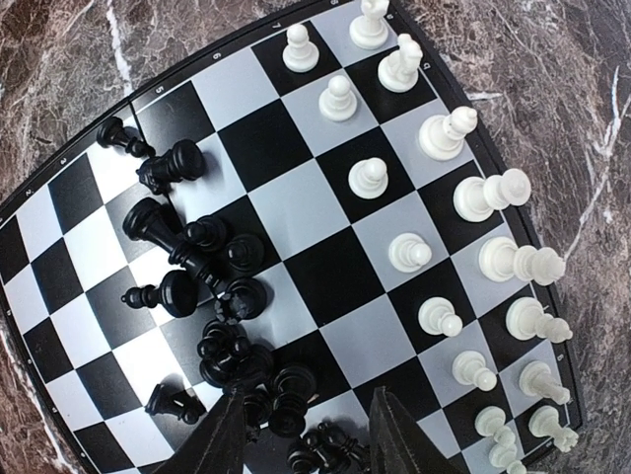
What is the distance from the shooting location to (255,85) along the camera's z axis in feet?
0.456

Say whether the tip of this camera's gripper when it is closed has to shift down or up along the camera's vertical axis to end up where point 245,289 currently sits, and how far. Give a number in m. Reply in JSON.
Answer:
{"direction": "up", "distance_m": 0.032}

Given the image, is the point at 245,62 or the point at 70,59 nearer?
the point at 245,62

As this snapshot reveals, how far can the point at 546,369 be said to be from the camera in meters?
0.125

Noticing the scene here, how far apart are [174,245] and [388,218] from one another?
0.088 m

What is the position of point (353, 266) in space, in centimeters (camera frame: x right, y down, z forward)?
(1.9, 1.2, 13.6)

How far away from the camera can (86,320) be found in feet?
0.461

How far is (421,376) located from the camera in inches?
5.29

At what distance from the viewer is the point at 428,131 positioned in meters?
0.130

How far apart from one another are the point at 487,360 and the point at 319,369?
0.255 feet

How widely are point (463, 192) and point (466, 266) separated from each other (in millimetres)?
32

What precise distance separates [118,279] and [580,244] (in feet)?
0.797

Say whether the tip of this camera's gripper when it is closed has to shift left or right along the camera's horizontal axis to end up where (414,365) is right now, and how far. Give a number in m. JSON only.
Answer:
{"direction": "right", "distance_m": 0.047}

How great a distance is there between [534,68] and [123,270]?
246 mm

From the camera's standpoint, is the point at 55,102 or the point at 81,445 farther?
the point at 55,102

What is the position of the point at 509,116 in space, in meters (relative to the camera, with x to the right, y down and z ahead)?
(0.108, -0.065, 0.150)

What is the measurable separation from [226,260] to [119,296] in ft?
0.186

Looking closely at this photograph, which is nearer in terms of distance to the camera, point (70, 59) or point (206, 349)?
point (206, 349)

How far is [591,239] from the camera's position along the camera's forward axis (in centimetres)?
14.7

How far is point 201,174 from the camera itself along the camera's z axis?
13.3 centimetres

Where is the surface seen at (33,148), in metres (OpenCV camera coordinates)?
(-0.174, -0.056, 0.161)

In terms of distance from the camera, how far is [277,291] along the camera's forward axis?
137 millimetres

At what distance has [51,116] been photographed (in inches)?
6.33

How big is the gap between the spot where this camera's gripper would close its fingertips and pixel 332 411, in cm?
5.0

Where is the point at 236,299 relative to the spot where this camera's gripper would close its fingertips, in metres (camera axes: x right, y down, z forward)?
(-0.027, -0.029, 0.030)
